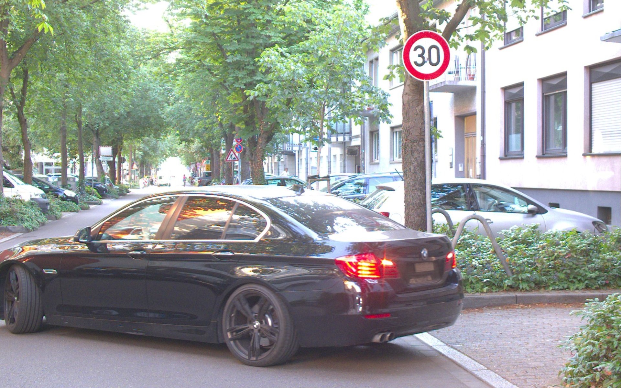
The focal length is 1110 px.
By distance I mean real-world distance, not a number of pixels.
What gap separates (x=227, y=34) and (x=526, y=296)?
28.2 m

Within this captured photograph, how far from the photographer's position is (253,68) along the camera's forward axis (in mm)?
37173

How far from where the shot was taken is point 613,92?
23.5 metres

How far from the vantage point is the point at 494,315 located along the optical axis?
12080 mm

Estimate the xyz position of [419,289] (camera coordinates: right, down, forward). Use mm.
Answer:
(876, 780, 8766)

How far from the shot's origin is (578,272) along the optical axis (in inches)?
513

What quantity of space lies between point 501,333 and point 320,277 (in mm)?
3107

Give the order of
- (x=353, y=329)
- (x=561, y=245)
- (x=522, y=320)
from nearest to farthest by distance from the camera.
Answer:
(x=353, y=329), (x=522, y=320), (x=561, y=245)

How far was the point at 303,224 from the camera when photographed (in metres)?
8.99

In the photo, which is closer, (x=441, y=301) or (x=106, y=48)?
(x=441, y=301)

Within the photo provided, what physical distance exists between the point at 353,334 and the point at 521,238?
6.56 meters

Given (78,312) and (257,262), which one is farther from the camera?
(78,312)

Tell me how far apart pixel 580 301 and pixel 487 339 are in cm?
243

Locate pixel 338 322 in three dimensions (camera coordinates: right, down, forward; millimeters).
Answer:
(227, 997, 8393)

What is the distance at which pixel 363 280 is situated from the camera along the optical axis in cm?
843

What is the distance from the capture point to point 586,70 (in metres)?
24.7

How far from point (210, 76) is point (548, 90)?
23.2 metres

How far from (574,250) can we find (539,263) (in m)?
0.70

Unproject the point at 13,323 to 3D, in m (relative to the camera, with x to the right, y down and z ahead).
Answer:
(-2.91, 1.30, 10.92)

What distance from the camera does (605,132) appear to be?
24017mm

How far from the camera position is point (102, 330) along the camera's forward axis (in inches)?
395

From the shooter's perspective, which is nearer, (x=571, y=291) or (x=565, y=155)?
(x=571, y=291)

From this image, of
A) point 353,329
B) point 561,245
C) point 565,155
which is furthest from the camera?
point 565,155
